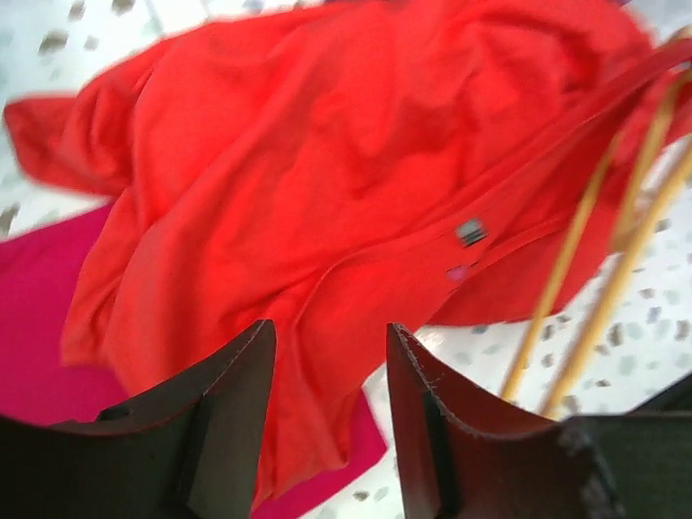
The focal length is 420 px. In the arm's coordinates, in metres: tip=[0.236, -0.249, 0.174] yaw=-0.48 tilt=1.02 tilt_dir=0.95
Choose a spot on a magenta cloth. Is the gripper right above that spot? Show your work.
Magenta cloth: at (41, 394)
Going straight down, the gripper lands at: (298, 331)
Gap right in the picture ≈ -0.149 m
Gap up in the picture ≈ -0.037 m
Picture right, in the arm's axes = (cos(yaw), sin(yaw)) = (cos(-0.48), sin(-0.48)) = (0.887, -0.462)
Picture up, in the arm's axes = (-sin(yaw), cos(yaw)) = (0.462, 0.887)
Move = gap right * picture right + gap up * picture up = -0.149 * (0.887, -0.462) + (-0.037) * (0.462, 0.887) = (-0.149, 0.036) m
New position = tip + move = (0.236, -0.249) + (-0.149, 0.036) = (0.087, -0.213) m
Length of the move = sqrt((-0.149)^2 + 0.036^2) = 0.153 m
Lined up (within 0.02 m)? 0.153 >= 0.02, so no
